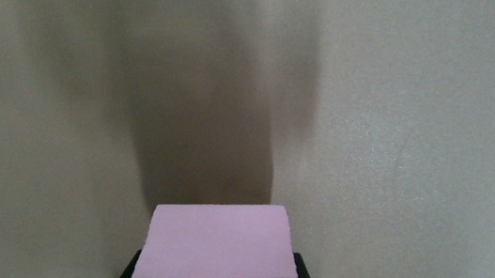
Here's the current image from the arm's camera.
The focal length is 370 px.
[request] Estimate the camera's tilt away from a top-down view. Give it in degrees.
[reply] 20
